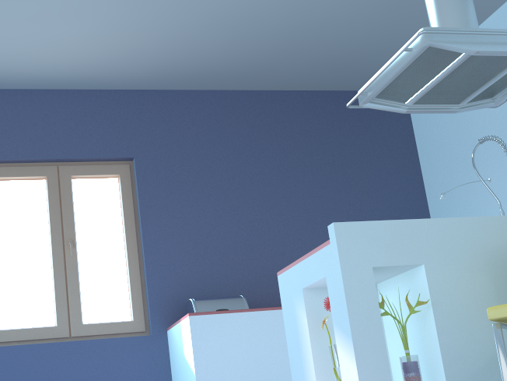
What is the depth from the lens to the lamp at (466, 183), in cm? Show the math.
Opposite edges: (440, 196), (491, 178)
Actual size parallel to the image plane ≈ 35.7 cm
Size in pixels = √((491 − 440)² + (196 − 178)²) = 54 px
Focal length ≈ 690 px
Depth = focal length × actual size / size in pixels = 690 × 35.7 / 54 = 456.2 cm
